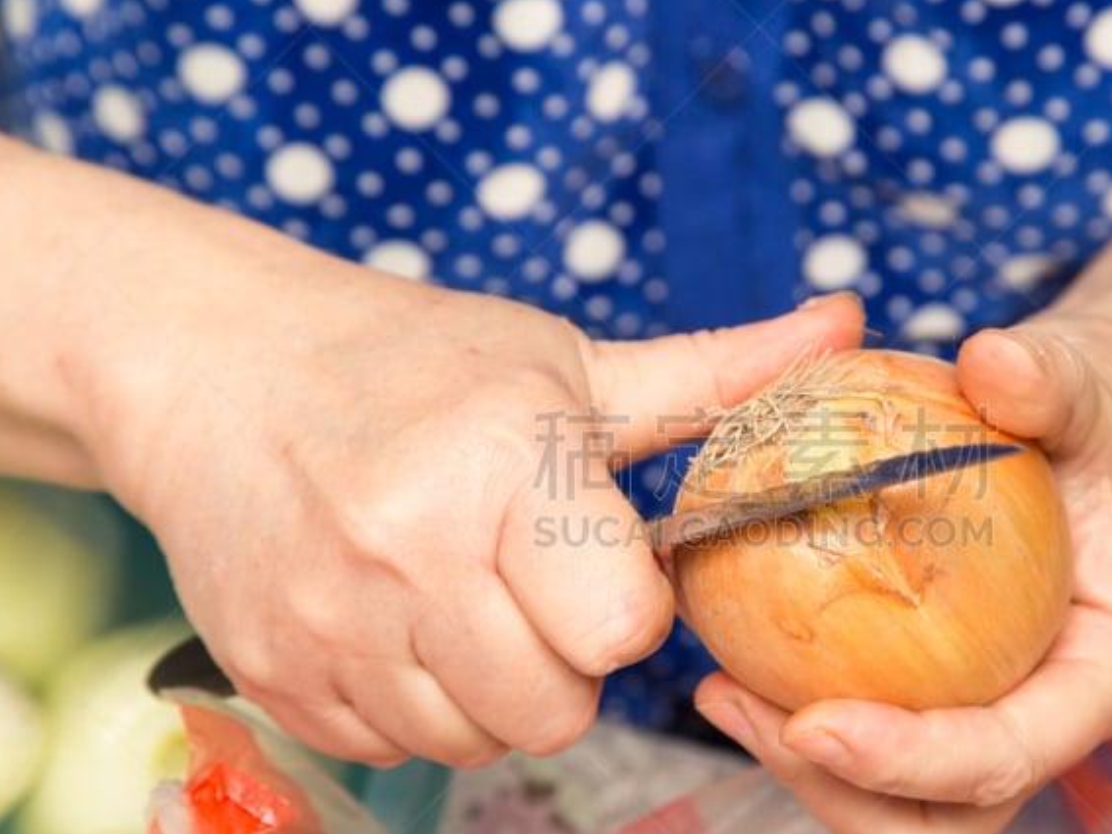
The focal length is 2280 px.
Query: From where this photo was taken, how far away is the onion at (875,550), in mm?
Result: 480 mm
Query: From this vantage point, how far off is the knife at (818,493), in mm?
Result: 467 mm
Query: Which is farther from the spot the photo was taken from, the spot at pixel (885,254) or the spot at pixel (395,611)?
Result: the spot at pixel (885,254)
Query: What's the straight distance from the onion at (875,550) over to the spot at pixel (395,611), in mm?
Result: 106 mm
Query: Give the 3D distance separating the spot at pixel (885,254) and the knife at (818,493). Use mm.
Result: 201 mm
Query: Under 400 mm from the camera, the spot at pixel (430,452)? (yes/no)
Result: no
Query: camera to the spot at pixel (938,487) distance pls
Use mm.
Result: 481 mm
